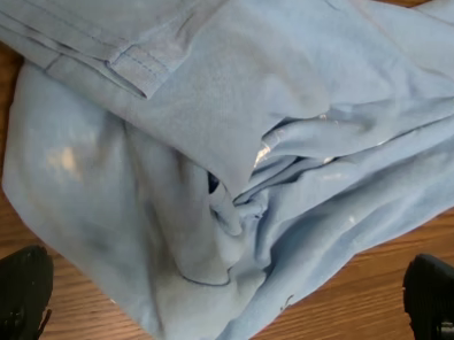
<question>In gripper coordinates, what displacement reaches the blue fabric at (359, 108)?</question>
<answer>3.5 inches right; 1.1 inches down; 6.8 inches forward</answer>
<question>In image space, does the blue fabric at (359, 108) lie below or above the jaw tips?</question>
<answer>above</answer>
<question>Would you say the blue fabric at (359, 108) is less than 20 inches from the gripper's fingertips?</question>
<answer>yes</answer>
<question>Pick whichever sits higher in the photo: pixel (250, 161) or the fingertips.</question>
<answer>pixel (250, 161)</answer>
